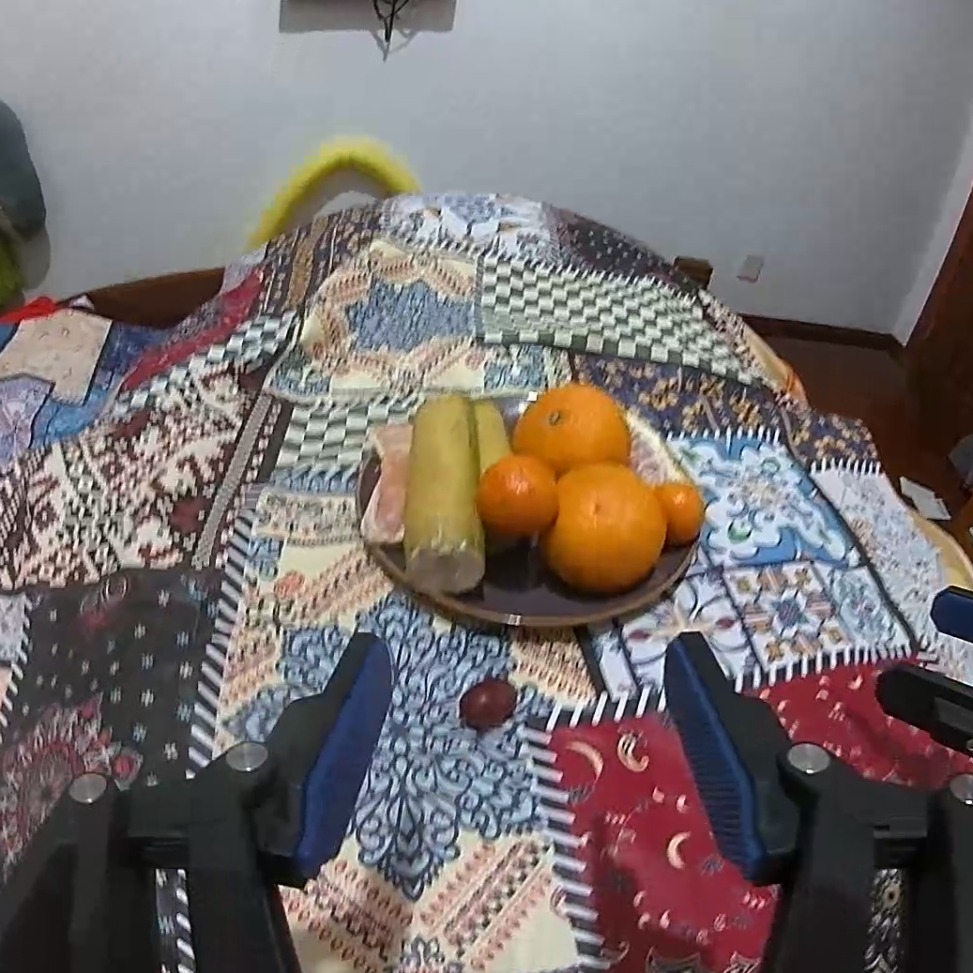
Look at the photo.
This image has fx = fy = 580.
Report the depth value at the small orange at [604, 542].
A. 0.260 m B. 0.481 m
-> A. 0.260 m
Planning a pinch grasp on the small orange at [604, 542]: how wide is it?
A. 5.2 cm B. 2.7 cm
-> A. 5.2 cm
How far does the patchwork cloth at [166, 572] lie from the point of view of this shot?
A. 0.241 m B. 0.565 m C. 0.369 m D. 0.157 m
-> A. 0.241 m
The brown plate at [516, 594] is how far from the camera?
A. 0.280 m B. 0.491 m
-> A. 0.280 m
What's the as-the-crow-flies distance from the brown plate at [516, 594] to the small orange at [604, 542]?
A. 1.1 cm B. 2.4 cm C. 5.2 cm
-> C. 5.2 cm
